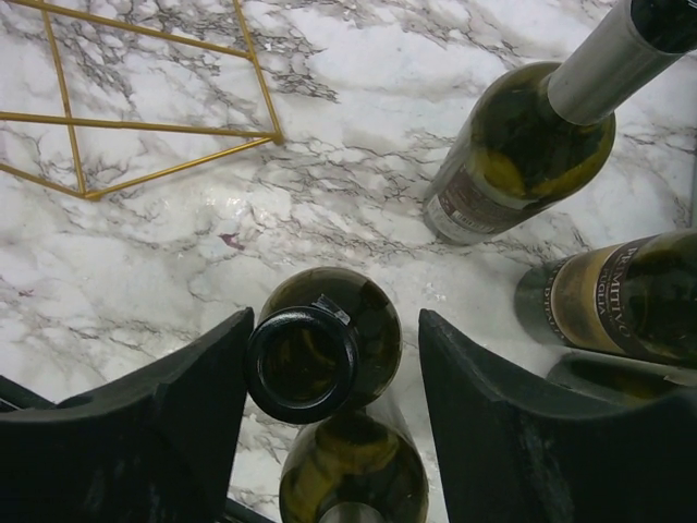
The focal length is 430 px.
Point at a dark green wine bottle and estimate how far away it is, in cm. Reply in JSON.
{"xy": [354, 467], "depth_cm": 18.9}
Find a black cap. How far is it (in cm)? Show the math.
Pixel: (294, 318)
Edges: (286, 422), (315, 307)
Span in pixels = √((315 − 286)² + (422 − 307)²) = 119 px
Actual span ≈ 3.0 cm
Depth = focal length × actual span ÷ span in pixels = 430 × 3.0 ÷ 119 = 10.8 cm
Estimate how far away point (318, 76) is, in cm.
42.1
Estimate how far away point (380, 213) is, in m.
0.41
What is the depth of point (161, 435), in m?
0.08
